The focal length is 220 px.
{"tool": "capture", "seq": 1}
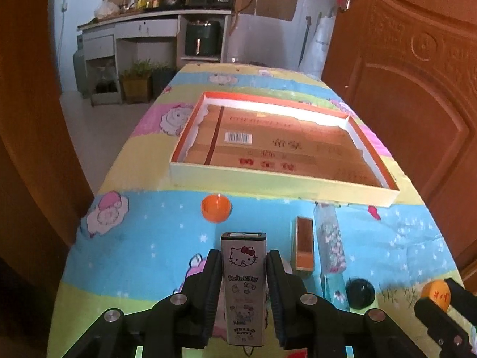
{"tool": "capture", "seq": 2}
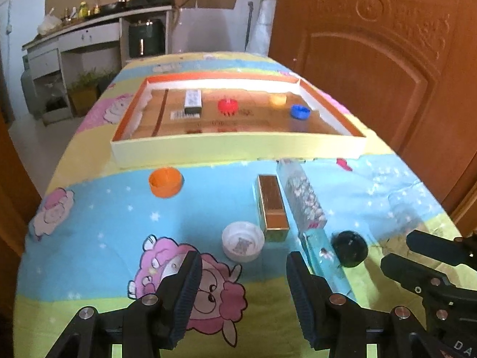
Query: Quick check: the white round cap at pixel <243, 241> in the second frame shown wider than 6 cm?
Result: No.
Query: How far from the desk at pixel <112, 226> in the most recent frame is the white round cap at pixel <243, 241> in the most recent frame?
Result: About 11 cm, straight-line.
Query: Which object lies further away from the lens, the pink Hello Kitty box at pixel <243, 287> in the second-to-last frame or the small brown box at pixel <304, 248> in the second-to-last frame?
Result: It's the small brown box.
